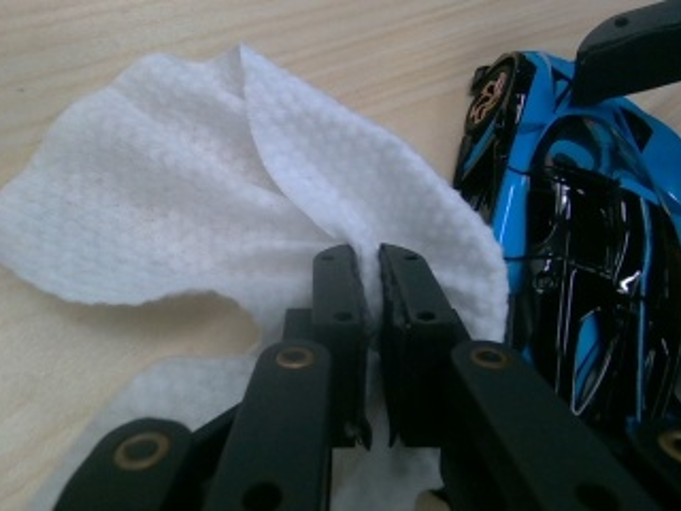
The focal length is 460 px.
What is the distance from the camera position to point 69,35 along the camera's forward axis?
0.114 m

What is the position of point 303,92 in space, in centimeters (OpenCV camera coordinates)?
(-0.8, -3.6, 10.2)

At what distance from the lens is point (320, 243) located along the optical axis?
0.315 feet

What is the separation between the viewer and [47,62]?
110 mm

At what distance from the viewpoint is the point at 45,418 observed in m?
0.088

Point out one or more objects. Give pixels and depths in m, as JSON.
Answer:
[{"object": "white wipe", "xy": [190, 192], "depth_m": 0.093}]

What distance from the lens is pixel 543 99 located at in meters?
0.129

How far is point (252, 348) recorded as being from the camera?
9.4 centimetres

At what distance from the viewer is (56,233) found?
0.278ft

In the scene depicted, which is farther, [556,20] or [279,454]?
[556,20]

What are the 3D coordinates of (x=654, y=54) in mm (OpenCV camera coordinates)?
(79, -51, 119)

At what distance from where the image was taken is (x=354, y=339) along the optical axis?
0.234ft

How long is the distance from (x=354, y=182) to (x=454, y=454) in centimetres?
5.7

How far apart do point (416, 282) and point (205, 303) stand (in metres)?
0.043

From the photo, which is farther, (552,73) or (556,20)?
(556,20)

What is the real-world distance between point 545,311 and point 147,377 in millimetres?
83

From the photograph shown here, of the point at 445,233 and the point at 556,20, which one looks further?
the point at 556,20

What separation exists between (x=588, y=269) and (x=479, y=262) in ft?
0.089
